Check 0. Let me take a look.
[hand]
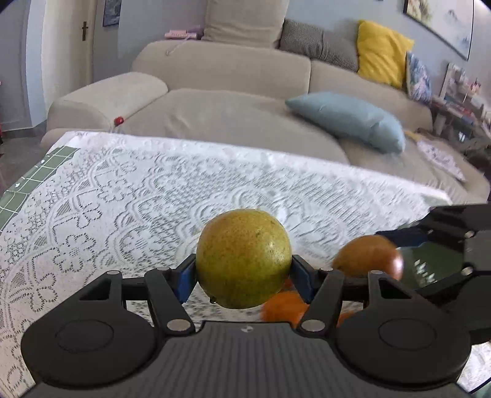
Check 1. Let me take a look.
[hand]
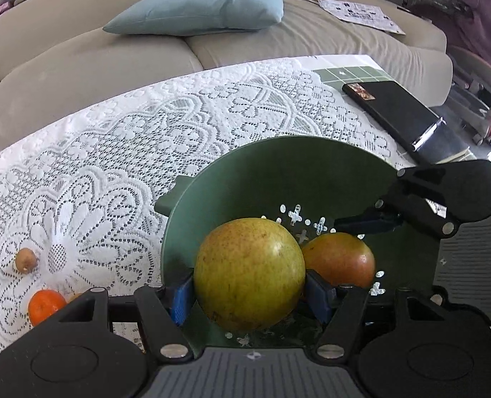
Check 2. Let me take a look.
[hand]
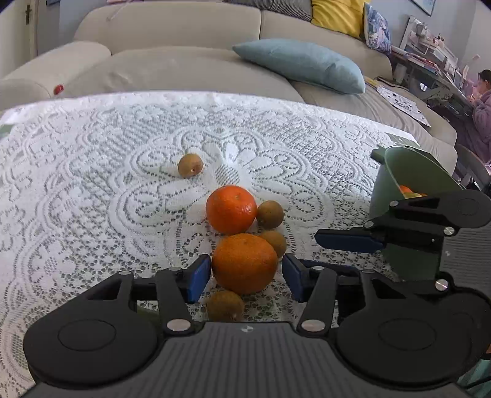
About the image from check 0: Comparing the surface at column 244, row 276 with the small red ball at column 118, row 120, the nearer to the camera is the surface at column 244, row 276.
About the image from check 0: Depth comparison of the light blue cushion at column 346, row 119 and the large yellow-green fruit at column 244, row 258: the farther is the light blue cushion.
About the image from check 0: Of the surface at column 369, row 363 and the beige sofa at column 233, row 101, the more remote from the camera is the beige sofa at column 233, row 101.
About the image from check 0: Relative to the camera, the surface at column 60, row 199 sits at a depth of 29.3 centimetres.
